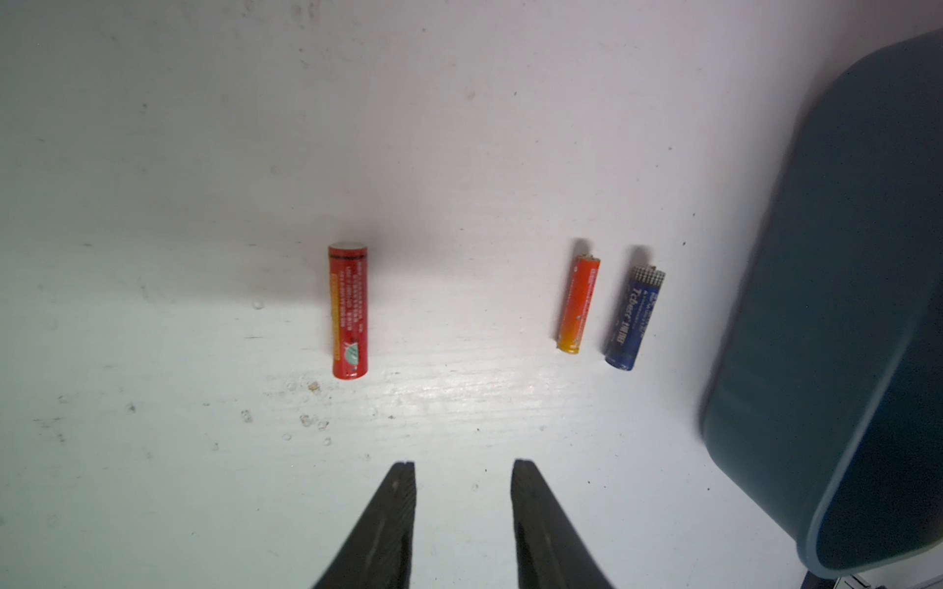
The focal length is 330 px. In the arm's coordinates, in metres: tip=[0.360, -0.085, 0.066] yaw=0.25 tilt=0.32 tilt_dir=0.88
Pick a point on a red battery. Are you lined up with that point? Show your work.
Red battery: pixel (347, 311)
Where the gripper would land: (434, 375)
Gap right in the picture ≈ -0.034 m
Gap up in the picture ≈ 0.034 m
Picture right, in the arm's axes = (cos(yaw), sin(yaw)) = (cos(0.25), sin(0.25)) = (0.969, 0.247)
Picture up, in the arm's axes = (-sin(yaw), cos(yaw)) = (-0.247, 0.969)
Move = gap right × picture right + gap up × picture up = -0.034 × (0.969, 0.247) + 0.034 × (-0.247, 0.969) = (-0.041, 0.025) m
Target = tip + move = (0.360, -0.085) + (-0.041, 0.025) = (0.319, -0.060) m
Length of the move = √((-0.041)² + 0.025²) = 0.048 m
Lined up (within 0.02 m)? 0.048 ≥ 0.02, so no
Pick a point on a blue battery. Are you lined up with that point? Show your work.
Blue battery: pixel (635, 318)
Where the gripper would land: (434, 375)
Gap right in the picture ≈ 0.094 m
Gap up in the picture ≈ 0.020 m
Picture right, in the arm's axes = (cos(yaw), sin(yaw)) = (cos(0.25), sin(0.25)) = (0.969, 0.247)
Picture up, in the arm's axes = (-sin(yaw), cos(yaw)) = (-0.247, 0.969)
Move = gap right × picture right + gap up × picture up = 0.094 × (0.969, 0.247) + 0.020 × (-0.247, 0.969) = (0.086, 0.043) m
Target = tip + move = (0.360, -0.085) + (0.086, 0.043) = (0.446, -0.042) m
Length of the move = √(0.086² + 0.043²) = 0.096 m
Lined up (within 0.02 m)? 0.096 ≥ 0.02, so no
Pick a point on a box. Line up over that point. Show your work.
Box: pixel (857, 306)
Where the gripper would land: (434, 375)
Gap right in the picture ≈ 0.164 m
Gap up in the picture ≈ 0.031 m
Picture right, in the arm's axes = (cos(yaw), sin(yaw)) = (cos(0.25), sin(0.25)) = (0.969, 0.247)
Picture up, in the arm's axes = (-sin(yaw), cos(yaw)) = (-0.247, 0.969)
Move = gap right × picture right + gap up × picture up = 0.164 × (0.969, 0.247) + 0.031 × (-0.247, 0.969) = (0.151, 0.071) m
Target = tip + move = (0.360, -0.085) + (0.151, 0.071) = (0.511, -0.014) m
Length of the move = √(0.151² + 0.071²) = 0.167 m
Lined up to begin with (within 0.02 m)? 0.167 ≥ 0.02, so no
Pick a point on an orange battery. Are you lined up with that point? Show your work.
Orange battery: pixel (579, 306)
Where the gripper would land: (434, 375)
Gap right in the picture ≈ 0.064 m
Gap up in the picture ≈ 0.028 m
Picture right, in the arm's axes = (cos(yaw), sin(yaw)) = (cos(0.25), sin(0.25)) = (0.969, 0.247)
Picture up, in the arm's axes = (-sin(yaw), cos(yaw)) = (-0.247, 0.969)
Move = gap right × picture right + gap up × picture up = 0.064 × (0.969, 0.247) + 0.028 × (-0.247, 0.969) = (0.055, 0.043) m
Target = tip + move = (0.360, -0.085) + (0.055, 0.043) = (0.415, -0.042) m
Length of the move = √(0.055² + 0.043²) = 0.070 m
Lined up (within 0.02 m)? 0.070 ≥ 0.02, so no
